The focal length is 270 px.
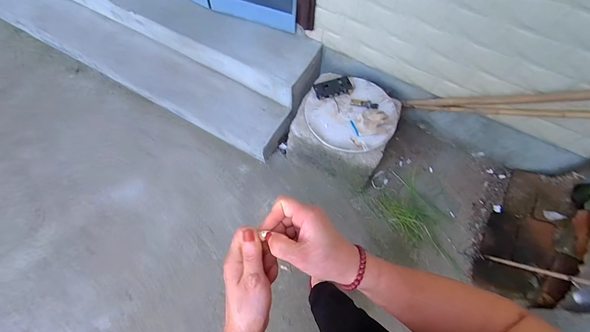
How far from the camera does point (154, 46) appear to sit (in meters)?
1.441

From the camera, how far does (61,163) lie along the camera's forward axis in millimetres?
1332

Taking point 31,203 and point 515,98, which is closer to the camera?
point 515,98

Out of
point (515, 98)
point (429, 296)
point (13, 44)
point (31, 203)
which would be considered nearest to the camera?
point (429, 296)

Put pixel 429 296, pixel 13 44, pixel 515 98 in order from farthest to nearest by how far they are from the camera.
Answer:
1. pixel 13 44
2. pixel 515 98
3. pixel 429 296

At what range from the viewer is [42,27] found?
153.3cm

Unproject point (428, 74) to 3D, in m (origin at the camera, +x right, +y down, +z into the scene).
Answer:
(0.588, -0.403, 1.195)

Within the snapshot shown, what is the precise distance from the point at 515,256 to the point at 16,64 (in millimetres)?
2669

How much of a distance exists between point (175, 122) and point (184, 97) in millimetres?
144

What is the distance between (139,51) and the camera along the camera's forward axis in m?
1.458

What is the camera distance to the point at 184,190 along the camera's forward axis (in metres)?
1.332

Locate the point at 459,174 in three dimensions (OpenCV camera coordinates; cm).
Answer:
(84.2, 4.5, 139.0)

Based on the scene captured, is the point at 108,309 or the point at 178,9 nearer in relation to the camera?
the point at 108,309

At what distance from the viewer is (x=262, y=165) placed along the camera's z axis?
1374mm

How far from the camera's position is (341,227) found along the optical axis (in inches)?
51.84

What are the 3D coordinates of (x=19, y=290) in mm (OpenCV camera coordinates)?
(-1144, 518, 1128)

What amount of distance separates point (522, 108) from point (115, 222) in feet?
5.962

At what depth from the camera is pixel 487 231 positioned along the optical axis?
1.257 m

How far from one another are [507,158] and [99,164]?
1978mm

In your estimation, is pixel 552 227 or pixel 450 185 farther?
pixel 450 185

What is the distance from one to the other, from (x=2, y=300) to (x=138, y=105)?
100.5 cm

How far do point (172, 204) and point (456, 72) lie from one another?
1.389m

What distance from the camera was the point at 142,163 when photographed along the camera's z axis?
4.441ft
